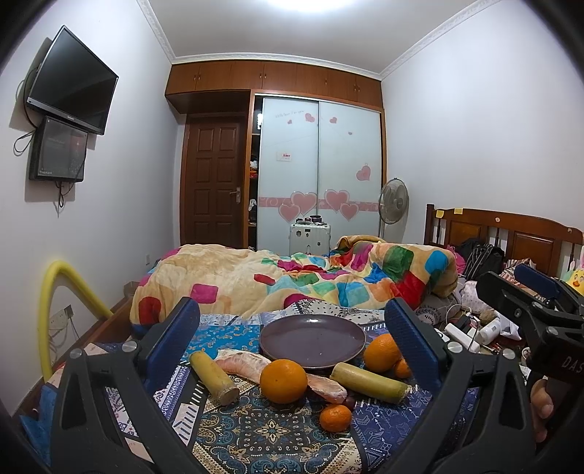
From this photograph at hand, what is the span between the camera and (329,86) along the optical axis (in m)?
2.103

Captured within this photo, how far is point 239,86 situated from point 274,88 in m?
0.383

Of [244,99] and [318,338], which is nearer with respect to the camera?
[318,338]

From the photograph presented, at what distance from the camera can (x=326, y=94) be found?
6.935 feet

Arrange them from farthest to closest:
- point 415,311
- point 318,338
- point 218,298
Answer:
point 415,311 → point 218,298 → point 318,338

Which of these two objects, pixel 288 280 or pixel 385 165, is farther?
pixel 385 165

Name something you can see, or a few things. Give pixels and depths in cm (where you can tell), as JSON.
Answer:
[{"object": "empty purple plate", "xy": [312, 341], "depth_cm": 38.7}, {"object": "colourful patchwork blanket", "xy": [292, 281]}, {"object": "yellow foam tube", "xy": [44, 304]}]

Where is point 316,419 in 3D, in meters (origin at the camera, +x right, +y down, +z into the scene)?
(0.028, 0.223, 0.202)

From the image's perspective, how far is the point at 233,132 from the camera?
2.613 m

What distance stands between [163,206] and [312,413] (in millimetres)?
2647

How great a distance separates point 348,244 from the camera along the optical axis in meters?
1.311

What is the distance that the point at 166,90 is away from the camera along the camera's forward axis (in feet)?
5.984

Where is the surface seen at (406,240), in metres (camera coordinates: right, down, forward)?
(1.118, 0.054, 2.014)

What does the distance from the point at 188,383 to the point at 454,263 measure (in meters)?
0.912

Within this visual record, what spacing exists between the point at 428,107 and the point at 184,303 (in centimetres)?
222.7

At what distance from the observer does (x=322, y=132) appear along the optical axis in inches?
86.85

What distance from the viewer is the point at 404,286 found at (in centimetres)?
74.8

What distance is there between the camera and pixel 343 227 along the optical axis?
2346 millimetres
